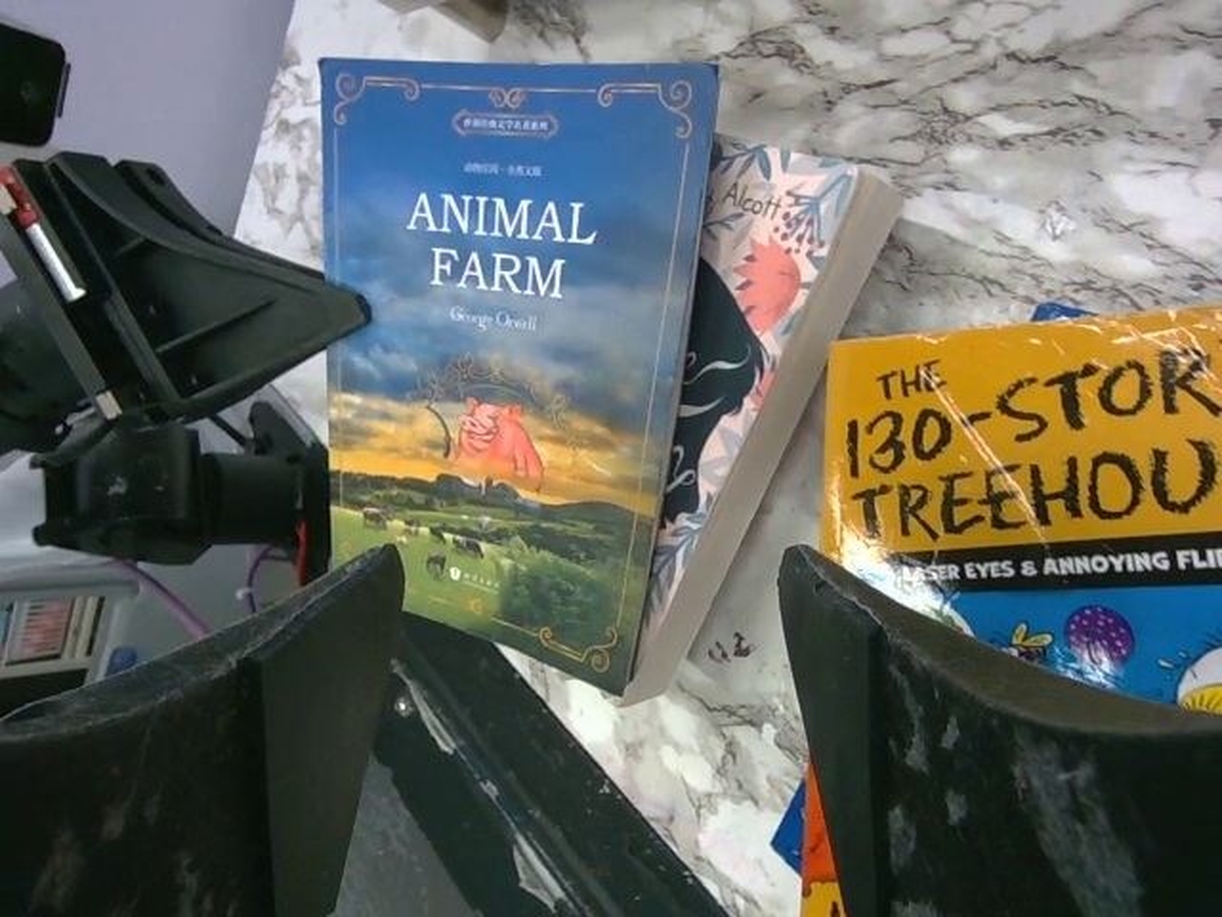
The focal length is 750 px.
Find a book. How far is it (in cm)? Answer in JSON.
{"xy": [510, 205], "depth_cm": 26.0}
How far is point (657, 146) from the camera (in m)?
0.240
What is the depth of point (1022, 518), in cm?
18.9
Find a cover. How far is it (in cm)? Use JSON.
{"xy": [778, 201], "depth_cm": 23.7}
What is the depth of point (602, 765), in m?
0.340
